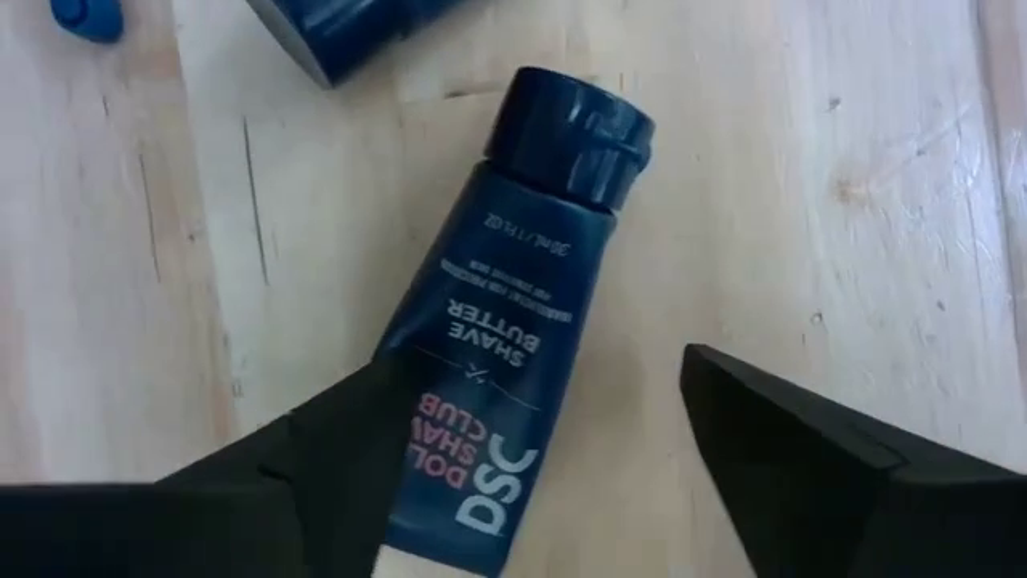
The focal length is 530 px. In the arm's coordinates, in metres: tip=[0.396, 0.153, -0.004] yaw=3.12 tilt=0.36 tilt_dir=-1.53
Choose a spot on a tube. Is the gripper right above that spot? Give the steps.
Tube: at (499, 344)
Where the gripper would land: (561, 375)
Error right in the picture ≈ -0.011 m
Error up in the picture ≈ 0.009 m
Picture right, in the arm's axes = (cos(yaw), sin(yaw)) = (cos(3.12), sin(3.12)) = (-1.000, 0.022)
Picture up, in the arm's axes = (-sin(yaw), cos(yaw)) = (-0.022, -1.000)
Move = error right × picture right + error up × picture up = -0.011 × (-1.000, 0.022) + 0.009 × (-0.022, -1.000) = (0.011, -0.009) m
New position = tip + move = (0.396, 0.153) + (0.011, -0.009) = (0.407, 0.144) m
Distance to move = √(0.011² + (-0.009)²) = 0.014 m
Lined up (within 0.02 m)? 0.014 < 0.02, so yes
